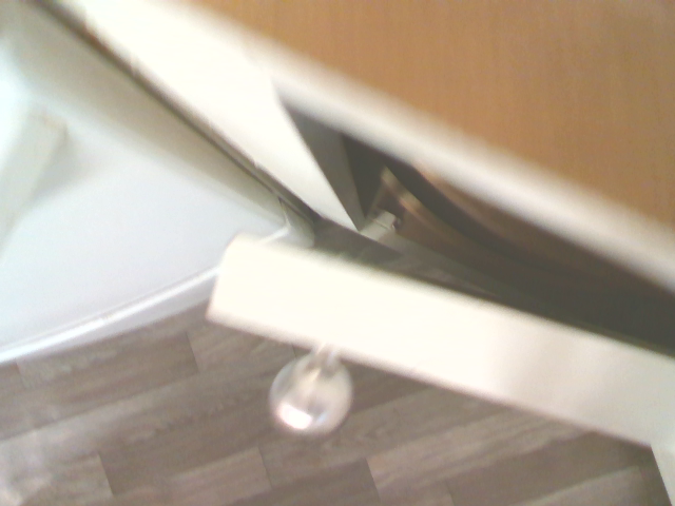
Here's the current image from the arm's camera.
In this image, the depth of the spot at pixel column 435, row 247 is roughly 83.0 centimeters.
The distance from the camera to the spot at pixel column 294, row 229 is 66.3 centimeters.
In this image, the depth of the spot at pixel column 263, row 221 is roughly 53.9 centimeters.
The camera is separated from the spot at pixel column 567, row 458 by 91.7 centimeters.
